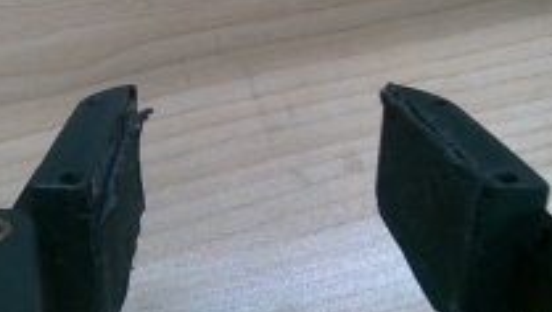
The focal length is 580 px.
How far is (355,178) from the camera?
0.542 feet

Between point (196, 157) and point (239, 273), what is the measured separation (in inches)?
1.38

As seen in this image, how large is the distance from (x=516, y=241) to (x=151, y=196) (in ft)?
0.322

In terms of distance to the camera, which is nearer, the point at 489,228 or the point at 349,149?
the point at 489,228

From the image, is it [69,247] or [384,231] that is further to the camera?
[384,231]

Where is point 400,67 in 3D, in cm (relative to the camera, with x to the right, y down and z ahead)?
(3.9, -2.9, 18.9)

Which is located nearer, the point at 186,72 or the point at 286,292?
the point at 286,292

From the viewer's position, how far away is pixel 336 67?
18.6cm

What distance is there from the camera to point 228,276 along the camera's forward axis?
14.5cm

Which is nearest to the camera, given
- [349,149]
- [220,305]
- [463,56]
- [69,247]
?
[69,247]

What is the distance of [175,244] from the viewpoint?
0.147 m

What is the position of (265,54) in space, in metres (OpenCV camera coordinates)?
(-0.004, -0.033, 0.184)

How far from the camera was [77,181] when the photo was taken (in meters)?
0.072

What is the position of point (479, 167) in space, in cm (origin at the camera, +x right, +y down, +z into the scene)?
(2.6, 0.1, 7.8)

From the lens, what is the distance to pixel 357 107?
0.178 metres

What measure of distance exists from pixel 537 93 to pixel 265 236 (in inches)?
3.99

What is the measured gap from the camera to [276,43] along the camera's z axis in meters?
0.188

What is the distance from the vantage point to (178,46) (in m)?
0.181

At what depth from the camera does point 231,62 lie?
0.181 metres

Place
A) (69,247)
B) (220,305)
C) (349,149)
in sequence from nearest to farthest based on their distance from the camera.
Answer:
(69,247)
(220,305)
(349,149)

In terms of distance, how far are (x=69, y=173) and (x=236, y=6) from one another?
0.438 ft

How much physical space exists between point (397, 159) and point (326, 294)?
0.060m

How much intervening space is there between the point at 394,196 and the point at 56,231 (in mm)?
55
